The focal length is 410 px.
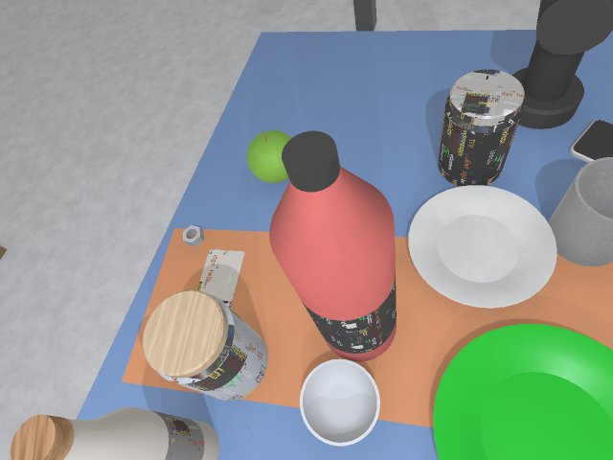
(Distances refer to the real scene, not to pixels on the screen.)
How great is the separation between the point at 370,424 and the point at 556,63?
0.473 m

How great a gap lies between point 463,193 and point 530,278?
131 millimetres

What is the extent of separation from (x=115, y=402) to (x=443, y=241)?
0.448 meters

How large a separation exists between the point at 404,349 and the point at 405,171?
25.0 centimetres

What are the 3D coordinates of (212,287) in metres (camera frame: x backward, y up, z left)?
(-0.543, -0.076, 0.126)

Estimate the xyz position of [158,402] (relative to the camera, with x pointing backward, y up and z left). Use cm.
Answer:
(-48.1, -20.4, 17.6)

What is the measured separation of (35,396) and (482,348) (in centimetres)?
140.7

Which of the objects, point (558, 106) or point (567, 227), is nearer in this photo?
point (567, 227)

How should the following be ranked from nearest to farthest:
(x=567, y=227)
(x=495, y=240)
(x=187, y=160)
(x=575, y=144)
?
(x=567, y=227)
(x=495, y=240)
(x=575, y=144)
(x=187, y=160)

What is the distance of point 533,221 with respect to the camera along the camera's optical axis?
0.485 meters

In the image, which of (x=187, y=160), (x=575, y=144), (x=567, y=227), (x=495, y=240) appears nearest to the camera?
(x=567, y=227)

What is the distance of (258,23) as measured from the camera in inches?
80.71

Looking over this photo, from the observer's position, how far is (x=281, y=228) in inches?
10.29

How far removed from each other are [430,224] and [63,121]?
203.9 centimetres

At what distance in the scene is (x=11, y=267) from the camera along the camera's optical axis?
5.143 ft

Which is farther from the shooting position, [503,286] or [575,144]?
[575,144]

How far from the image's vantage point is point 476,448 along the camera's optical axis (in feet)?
1.284

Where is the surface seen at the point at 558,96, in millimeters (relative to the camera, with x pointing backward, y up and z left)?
(-537, 177, -335)

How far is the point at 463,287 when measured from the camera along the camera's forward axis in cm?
46.7

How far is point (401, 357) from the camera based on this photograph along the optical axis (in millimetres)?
452

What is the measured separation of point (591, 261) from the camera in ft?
1.477

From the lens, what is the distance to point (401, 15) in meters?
1.857
